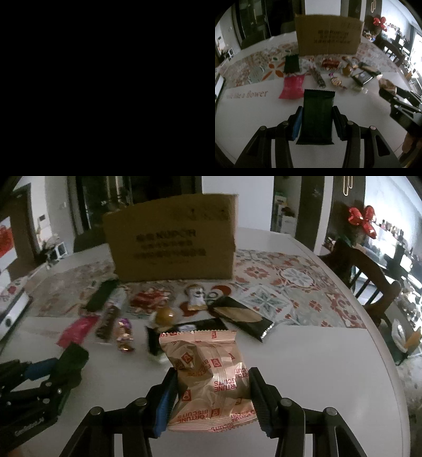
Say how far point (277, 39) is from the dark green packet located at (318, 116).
0.606 metres

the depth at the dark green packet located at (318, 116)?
0.103 metres

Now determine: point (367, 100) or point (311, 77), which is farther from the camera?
point (311, 77)

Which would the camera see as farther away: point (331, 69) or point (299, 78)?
point (331, 69)

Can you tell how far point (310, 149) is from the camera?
0.107 metres

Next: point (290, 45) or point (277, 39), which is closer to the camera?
point (290, 45)

